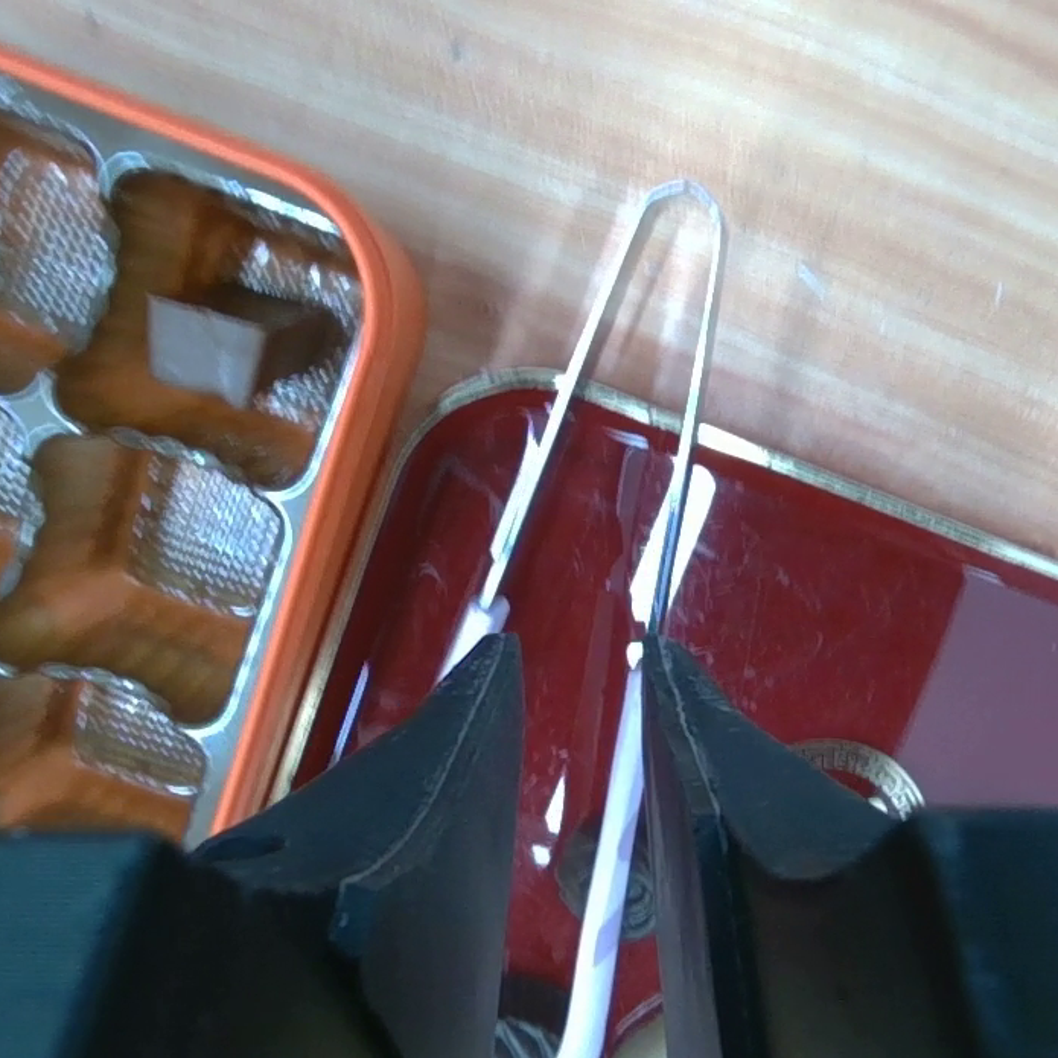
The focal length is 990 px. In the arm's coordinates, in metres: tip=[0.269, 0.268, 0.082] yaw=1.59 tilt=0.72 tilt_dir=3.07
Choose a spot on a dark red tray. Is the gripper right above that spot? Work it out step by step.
Dark red tray: pixel (889, 634)
Going straight down, the gripper lands at: (561, 576)
Error right in the image ≈ 0.074 m
Error up in the image ≈ -0.015 m
Image right, in the arm's axes = (cos(yaw), sin(yaw)) = (cos(1.59), sin(1.59)) = (-0.019, 1.000)
Image up, in the arm's axes = (-sin(yaw), cos(yaw)) = (-1.000, -0.019)
Move = error right × image right + error up × image up = 0.074 × (-0.019, 1.000) + (-0.015) × (-1.000, -0.019) = (0.014, 0.074) m
Goal = tip + move = (0.269, 0.268) + (0.014, 0.074) = (0.283, 0.342) m
Length of the move = √(0.014² + 0.074²) = 0.075 m
Lined up (within 0.02 m)? 0.075 ≥ 0.02, so no
